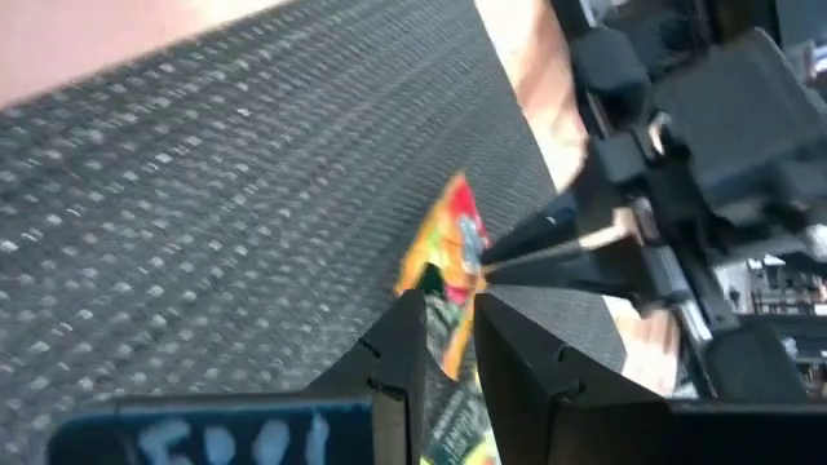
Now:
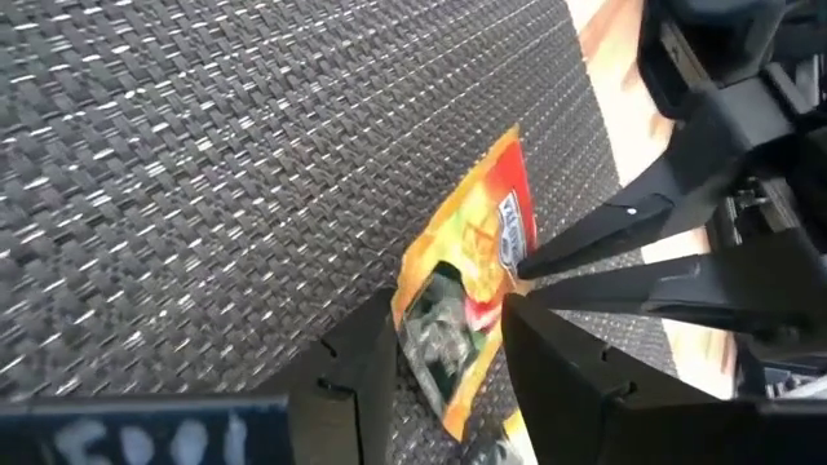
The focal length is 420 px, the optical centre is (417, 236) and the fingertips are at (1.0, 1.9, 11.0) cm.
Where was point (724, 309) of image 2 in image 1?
[602, 283]
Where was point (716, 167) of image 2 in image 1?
[602, 191]
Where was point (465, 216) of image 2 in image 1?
[439, 233]
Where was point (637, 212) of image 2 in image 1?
[554, 220]
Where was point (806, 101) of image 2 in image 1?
[655, 153]
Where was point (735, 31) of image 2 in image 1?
[624, 97]
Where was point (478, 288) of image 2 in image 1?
[453, 278]
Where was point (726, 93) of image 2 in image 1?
[607, 144]
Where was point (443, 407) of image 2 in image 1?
[441, 357]
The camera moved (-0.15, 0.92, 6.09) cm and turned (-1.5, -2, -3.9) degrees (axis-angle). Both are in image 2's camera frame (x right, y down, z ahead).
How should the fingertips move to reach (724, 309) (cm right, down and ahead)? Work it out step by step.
In image 1: (602, 283)
Lens distortion: small
Corrected for the turn = (602, 283) rotated by (1.5, 2, 3.9) degrees = (616, 286)
Parallax in x = 616 - 724 = -108 px
Pixels from centre = 616 - 417 = 199 px
Depth = (focal length · move right - pixels from centre · move ahead) / parallax = (420 · (-0.15) - 199 · 6.09) / (-108) = (-63 - 1211.91) / (-108) = -1274.91 / (-108) = 11.8 cm
Right of the camera ≈ 8.8 cm
Down from the camera ≈ 2.1 cm
From the fingertips = (right, down, depth) - fingertips = (8.8, 2.1, 11.8) - (1.0, 1.9, 11.0) = (7.8, 0.2, 0.8) cm
Would the fingertips close on that exact spot? no
